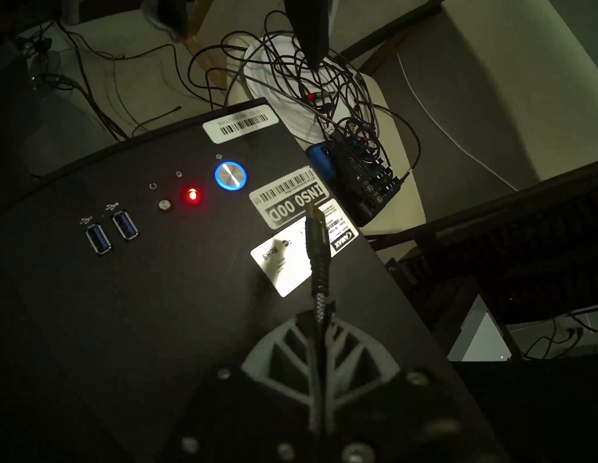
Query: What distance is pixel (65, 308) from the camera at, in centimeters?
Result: Somewhere near 10.6 cm.
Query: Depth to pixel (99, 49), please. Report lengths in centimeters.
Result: It's roughly 85.8 cm from the lens.
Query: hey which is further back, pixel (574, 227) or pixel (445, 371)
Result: That would be pixel (574, 227).
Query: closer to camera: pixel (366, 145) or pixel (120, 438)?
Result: Pixel (120, 438), it seems.
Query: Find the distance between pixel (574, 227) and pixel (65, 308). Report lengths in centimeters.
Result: That's roughly 96.2 cm.
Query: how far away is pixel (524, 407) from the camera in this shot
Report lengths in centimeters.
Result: 24.2 cm.
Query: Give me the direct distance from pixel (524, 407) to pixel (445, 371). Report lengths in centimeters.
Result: approx 18.6 cm
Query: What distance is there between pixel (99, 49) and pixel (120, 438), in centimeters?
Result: Roughly 124.1 cm in a straight line.
